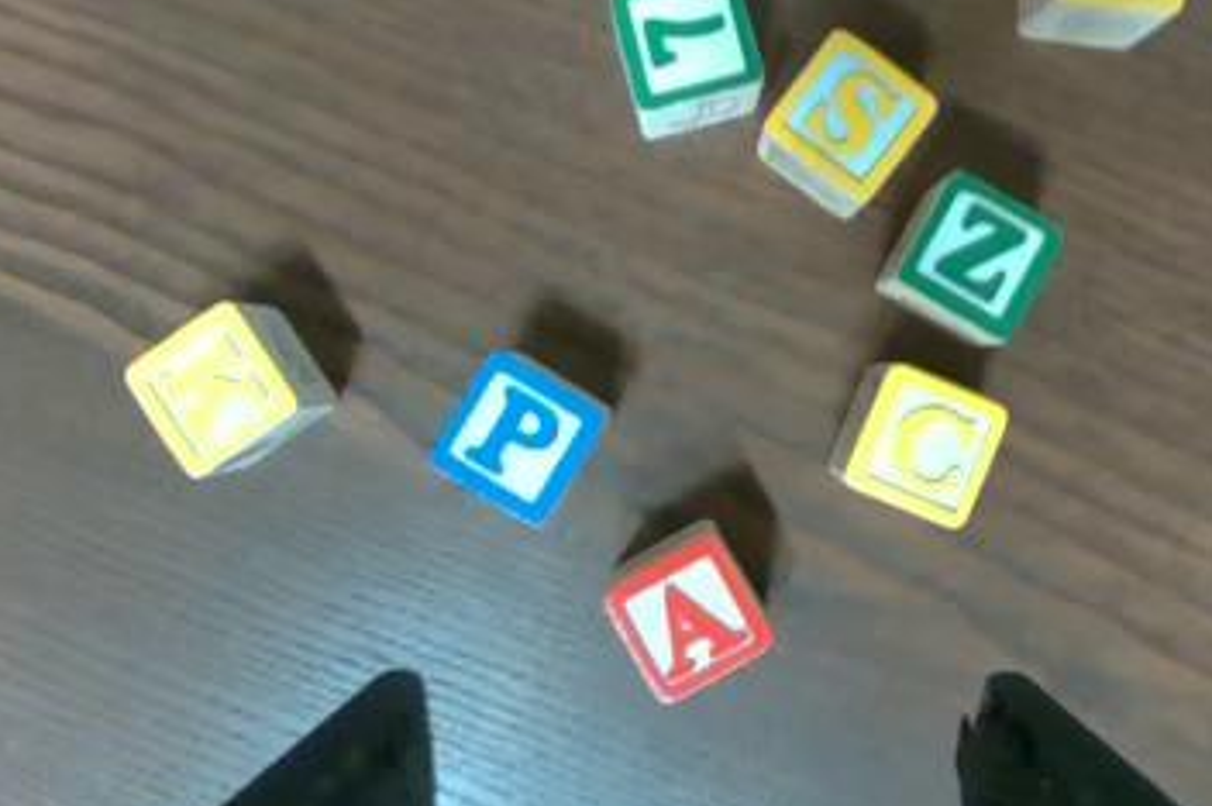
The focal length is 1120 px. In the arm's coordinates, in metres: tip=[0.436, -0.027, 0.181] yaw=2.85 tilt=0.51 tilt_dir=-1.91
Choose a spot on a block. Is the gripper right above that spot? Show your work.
Block: pixel (697, 614)
Spot straight below the gripper: (663, 516)
Gap right in the image ≈ 0.008 m
Gap up in the image ≈ -0.020 m
Image right, in the arm's axes = (cos(yaw), sin(yaw)) = (cos(2.85), sin(2.85)) = (-0.958, 0.287)
Image up, in the arm's axes = (-sin(yaw), cos(yaw)) = (-0.287, -0.958)
Move = gap right * image right + gap up * image up = 0.008 * (-0.958, 0.287) + (-0.020) * (-0.287, -0.958) = (-0.002, 0.021) m
Target = tip + move = (0.436, -0.027) + (-0.002, 0.021) = (0.434, -0.006) m
Length of the move = sqrt((-0.002)^2 + 0.021^2) = 0.021 m
Lined up (within 0.02 m)? 0.021 >= 0.02, so no
